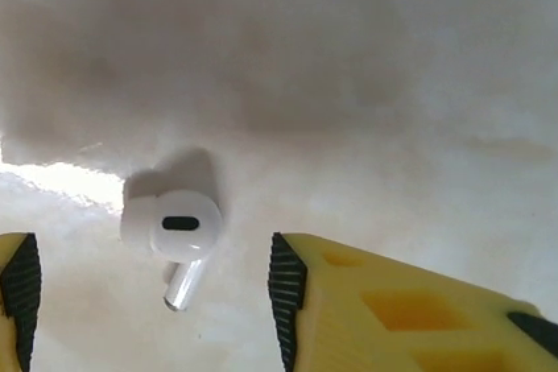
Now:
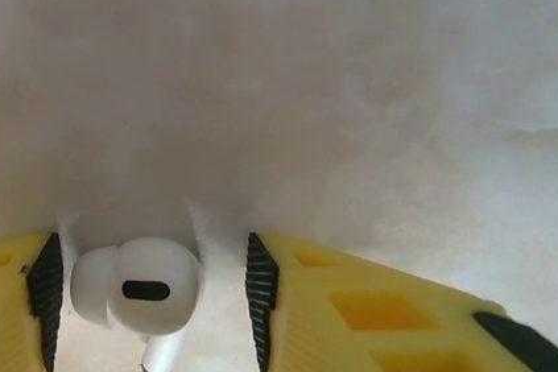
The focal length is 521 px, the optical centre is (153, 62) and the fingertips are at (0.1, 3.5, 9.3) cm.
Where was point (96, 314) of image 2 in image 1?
[139, 246]
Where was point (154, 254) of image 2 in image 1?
[187, 202]
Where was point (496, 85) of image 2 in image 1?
[459, 100]
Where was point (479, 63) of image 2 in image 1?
[446, 82]
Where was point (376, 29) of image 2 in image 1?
[369, 48]
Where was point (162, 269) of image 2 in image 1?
[193, 213]
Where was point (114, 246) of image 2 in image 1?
[154, 195]
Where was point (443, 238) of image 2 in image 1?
[414, 220]
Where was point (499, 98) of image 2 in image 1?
[461, 110]
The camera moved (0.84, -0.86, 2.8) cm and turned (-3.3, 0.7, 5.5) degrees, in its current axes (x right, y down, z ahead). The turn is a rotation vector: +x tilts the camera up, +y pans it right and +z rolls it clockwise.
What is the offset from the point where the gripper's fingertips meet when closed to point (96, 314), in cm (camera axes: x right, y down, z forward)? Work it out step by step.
Match in image 1: (139, 246)
Lens distortion: small
With the camera's turn undone = (139, 246) rotated by (3.3, -0.7, -5.5) degrees = (149, 214)
Disparity in y = 214 − 314 = -100 px
Pixels from centre = 214 − 62 = 152 px
Depth = (focal length × move down − pixels from centre × move ahead) ÷ disparity = (521 × (-0.86) − 152 × 2.8) ÷ (-100) = (-448.06 − 425.6) ÷ (-100) = -873.66 ÷ (-100) = 8.7 cm
Right of the camera = (x − centre x) × depth ÷ focal length = (96 − 153) × 8.7 ÷ 521 = -1.0 cm
Down from the camera = (y − centre y) × depth ÷ focal length = (314 − 62) × 8.7 ÷ 521 = 4.2 cm
From the fingertips = (right, down, depth) − fingertips = (-1.0, 4.2, 8.7) − (0.1, 3.5, 9.3) = (-1.1, 0.7, -0.6) cm
Would closing now pinch that exact spot? yes
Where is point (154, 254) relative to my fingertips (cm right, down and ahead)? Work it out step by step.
Match in image 1: (187, 202)
Lens distortion: small
With the camera's turn undone = (187, 202) rotated by (3.3, -0.7, -5.5) degrees = (192, 167)
Disparity in y = 167 − 254 = -87 px
Pixels from centre = 167 − 62 = 105 px
Depth = (focal length × move down − pixels from centre × move ahead) ÷ disparity = (521 × (-0.86) − 105 × 2.8) ÷ (-87) = (-448.06 − 294) ÷ (-87) = -742.06 ÷ (-87) = 8.5 cm
Right of the camera = (x − centre x) × depth ÷ focal length = (154 − 153) × 8.5 ÷ 521 = 0.0 cm
Down from the camera = (y − centre y) × depth ÷ focal length = (254 − 62) × 8.5 ÷ 521 = 3.1 cm
From the fingertips = (right, down, depth) − fingertips = (0.0, 3.1, 8.5) − (0.1, 3.5, 9.3) = (-0.1, -0.4, -0.8) cm
Would closing now pinch that exact spot? yes
